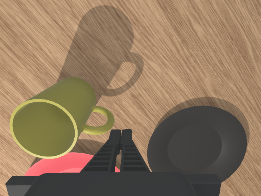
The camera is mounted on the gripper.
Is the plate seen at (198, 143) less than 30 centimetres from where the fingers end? Yes
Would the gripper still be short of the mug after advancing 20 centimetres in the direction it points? No
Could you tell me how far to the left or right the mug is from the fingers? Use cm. left 10.8
